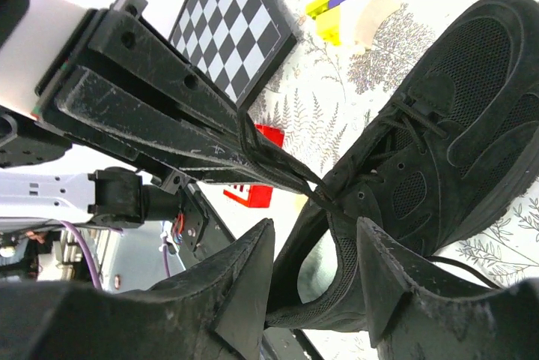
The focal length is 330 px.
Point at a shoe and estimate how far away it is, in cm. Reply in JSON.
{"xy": [447, 155], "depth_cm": 19.2}
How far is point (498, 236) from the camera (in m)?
0.231
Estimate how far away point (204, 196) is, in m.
0.538
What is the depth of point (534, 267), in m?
0.215
